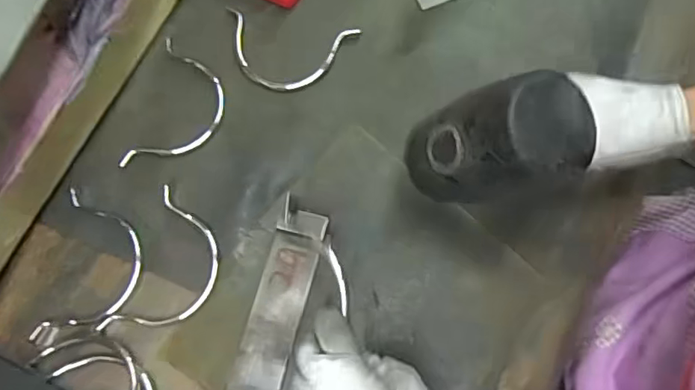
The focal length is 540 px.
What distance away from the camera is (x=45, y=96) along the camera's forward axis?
1.223ft

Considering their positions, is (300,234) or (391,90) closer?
(300,234)

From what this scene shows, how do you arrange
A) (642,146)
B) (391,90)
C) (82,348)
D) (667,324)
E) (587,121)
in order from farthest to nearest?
1. (391,90)
2. (82,348)
3. (667,324)
4. (642,146)
5. (587,121)

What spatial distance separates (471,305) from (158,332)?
0.250 metres

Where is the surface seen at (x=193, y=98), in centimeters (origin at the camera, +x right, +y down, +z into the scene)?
(-13.8, -8.7, 48.9)

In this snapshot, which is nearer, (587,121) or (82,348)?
(587,121)

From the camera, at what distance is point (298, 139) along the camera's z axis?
0.477 meters

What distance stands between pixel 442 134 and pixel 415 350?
0.177 m

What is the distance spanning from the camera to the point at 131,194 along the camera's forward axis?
464 millimetres

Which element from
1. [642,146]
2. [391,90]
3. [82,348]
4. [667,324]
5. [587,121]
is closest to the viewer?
[587,121]

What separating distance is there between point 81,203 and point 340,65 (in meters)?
0.254

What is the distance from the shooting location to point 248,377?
0.408 m

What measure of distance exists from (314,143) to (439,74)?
0.426 ft

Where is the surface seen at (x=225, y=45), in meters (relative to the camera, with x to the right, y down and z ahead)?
(-0.112, -0.136, 0.498)

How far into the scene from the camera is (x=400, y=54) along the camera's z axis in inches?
19.52

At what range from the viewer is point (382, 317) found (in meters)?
0.426

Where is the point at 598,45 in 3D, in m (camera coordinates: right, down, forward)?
(0.228, -0.136, 0.494)

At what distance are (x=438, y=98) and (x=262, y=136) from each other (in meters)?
0.159

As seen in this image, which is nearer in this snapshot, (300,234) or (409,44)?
(300,234)

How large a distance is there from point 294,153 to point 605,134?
246 millimetres

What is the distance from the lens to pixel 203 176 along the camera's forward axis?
0.465m

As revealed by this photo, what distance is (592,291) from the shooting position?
0.448m

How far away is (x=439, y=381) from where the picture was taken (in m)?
0.409
